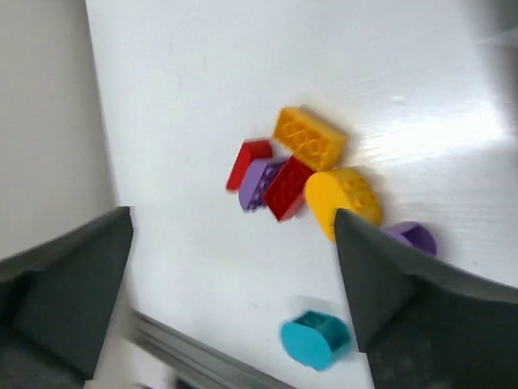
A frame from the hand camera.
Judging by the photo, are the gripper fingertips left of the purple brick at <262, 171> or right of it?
left
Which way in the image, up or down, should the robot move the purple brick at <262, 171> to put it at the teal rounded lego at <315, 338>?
down
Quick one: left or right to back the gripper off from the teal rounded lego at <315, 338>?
left
